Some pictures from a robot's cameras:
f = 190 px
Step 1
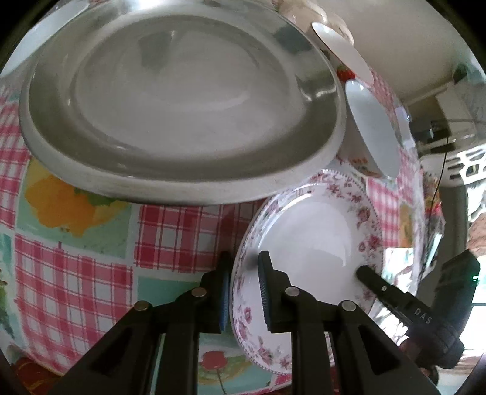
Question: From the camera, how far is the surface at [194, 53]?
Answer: about 116 millimetres

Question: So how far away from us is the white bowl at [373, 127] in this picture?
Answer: about 165 millimetres

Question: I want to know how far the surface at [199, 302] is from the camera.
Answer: about 71 millimetres

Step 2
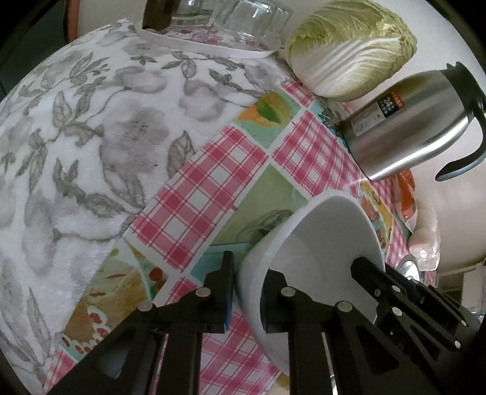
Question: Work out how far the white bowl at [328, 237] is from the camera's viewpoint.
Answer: about 133 millimetres

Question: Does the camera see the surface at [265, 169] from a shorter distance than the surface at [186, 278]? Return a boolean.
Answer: false

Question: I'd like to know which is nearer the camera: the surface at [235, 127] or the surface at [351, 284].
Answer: the surface at [351, 284]

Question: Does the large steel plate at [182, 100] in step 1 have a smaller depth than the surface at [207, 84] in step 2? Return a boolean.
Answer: true

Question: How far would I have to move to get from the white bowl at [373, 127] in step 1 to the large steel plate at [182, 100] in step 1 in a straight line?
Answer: about 206 millimetres

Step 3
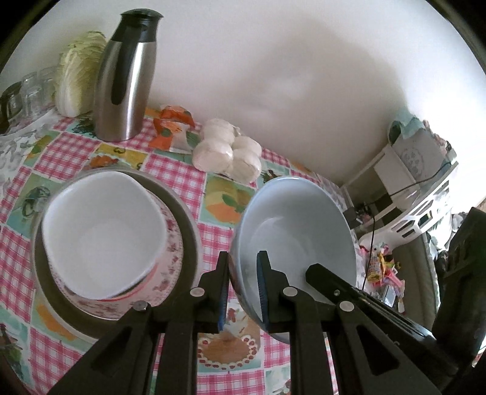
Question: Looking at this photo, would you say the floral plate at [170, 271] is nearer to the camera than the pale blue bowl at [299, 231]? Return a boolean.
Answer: false

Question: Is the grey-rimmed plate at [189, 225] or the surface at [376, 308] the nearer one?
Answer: the surface at [376, 308]

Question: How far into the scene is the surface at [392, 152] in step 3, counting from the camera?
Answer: about 496 millimetres

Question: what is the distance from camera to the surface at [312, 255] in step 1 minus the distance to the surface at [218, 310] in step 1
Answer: about 72 millimetres

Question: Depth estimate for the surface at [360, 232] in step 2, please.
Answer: about 116 millimetres

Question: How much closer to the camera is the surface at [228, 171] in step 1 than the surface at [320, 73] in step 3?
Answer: 287 millimetres

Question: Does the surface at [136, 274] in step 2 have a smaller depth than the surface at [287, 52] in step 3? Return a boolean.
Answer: true

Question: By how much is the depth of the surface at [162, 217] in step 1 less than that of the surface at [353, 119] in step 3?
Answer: 379 millimetres

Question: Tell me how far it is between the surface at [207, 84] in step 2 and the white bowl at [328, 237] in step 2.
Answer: about 189 millimetres

